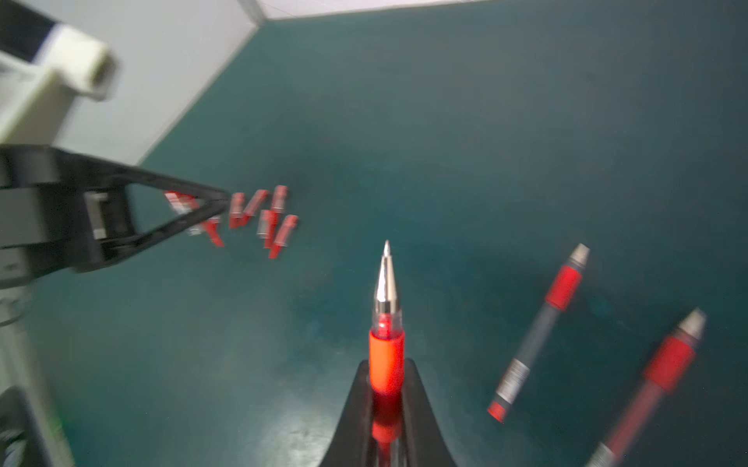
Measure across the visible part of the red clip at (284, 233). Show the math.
True size ≈ 5.2 cm
Endpoints: (273, 258), (292, 215)
Size in pixels = sqrt((292 - 273)^2 + (258 - 215)^2) = 47 px
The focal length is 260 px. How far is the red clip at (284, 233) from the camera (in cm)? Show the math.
Distance = focal length * true size / size in pixels = 260 * 5.2 / 47 = 28.8 cm
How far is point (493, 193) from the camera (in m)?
0.252
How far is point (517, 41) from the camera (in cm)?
33.6
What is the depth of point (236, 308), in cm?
28.1
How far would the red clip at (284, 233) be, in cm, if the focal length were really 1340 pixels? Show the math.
Distance = focal length * true size / size in pixels = 1340 * 5.2 / 47 = 148.3 cm
